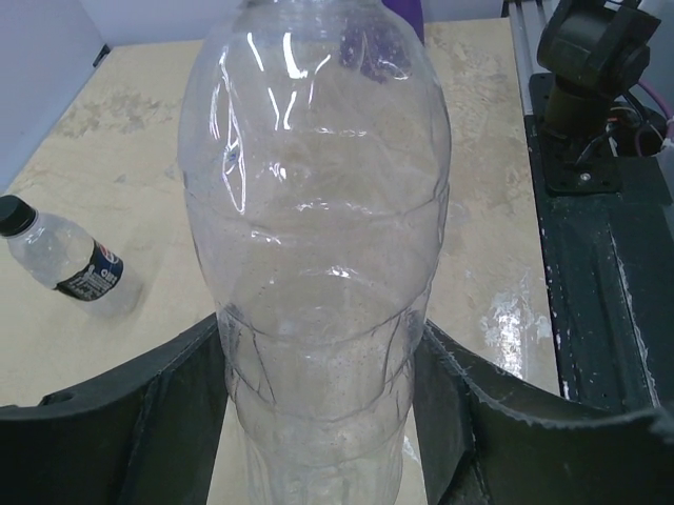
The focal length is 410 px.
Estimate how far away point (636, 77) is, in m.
0.370
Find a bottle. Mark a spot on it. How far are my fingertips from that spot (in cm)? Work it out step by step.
Where the fingertips would meet: at (320, 323), depth ≈ 14.8 cm
Bottle: at (50, 246), depth ≈ 33.9 cm
Forward = object depth - fingertip depth = 33.9 - 14.8 = 19.1 cm
Right of the fingertips ≈ -23.7 cm
Down from the fingertips ≈ -3.2 cm
Total distance = √(forward² + right² + down²) = √(19.1² + (-23.7)² + (-3.2)²) = 30.6 cm
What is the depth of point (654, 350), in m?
0.326
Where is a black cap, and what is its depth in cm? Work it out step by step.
Location: (17, 215)
Edge pixels: (18, 197), (18, 234)
Size in the image = 234 - 197 = 37 px
True size ≈ 2.9 cm
Depth = focal length × true size / size in the image = 410 × 2.9 / 37 = 32.1 cm
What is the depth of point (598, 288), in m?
0.364
